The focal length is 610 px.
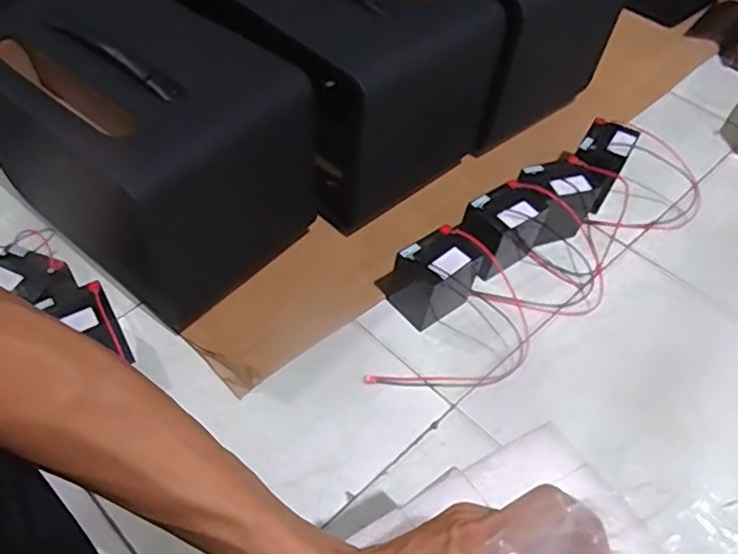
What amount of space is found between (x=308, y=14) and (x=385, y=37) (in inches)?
3.86

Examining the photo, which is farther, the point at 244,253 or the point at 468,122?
the point at 468,122

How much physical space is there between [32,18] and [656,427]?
917 millimetres

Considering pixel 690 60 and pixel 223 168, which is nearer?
pixel 223 168

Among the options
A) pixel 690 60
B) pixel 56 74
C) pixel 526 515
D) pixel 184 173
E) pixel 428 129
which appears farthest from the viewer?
pixel 690 60

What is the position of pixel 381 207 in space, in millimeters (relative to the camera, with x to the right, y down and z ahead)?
(15, -102, 941)

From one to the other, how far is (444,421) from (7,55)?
71.1 centimetres

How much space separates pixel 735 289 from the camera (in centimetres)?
93.3

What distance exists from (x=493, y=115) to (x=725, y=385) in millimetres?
490

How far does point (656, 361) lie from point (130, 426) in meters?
0.75

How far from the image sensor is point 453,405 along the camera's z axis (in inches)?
30.36

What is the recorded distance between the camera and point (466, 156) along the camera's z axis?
1029mm

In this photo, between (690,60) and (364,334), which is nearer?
(364,334)

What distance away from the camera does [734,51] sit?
1282mm

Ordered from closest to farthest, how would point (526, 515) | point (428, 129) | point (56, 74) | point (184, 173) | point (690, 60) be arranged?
1. point (526, 515)
2. point (184, 173)
3. point (56, 74)
4. point (428, 129)
5. point (690, 60)

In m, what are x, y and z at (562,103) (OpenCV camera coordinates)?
(0.324, -0.290, 1.118)

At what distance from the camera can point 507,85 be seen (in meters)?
0.95

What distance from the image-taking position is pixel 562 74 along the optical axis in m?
1.03

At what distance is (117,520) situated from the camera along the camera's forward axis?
0.60 metres

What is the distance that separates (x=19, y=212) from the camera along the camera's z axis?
0.92 m

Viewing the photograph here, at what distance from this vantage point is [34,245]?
782 millimetres

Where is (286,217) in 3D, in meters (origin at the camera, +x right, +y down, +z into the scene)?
(-0.113, -0.079, 0.824)

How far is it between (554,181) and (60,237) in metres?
0.69
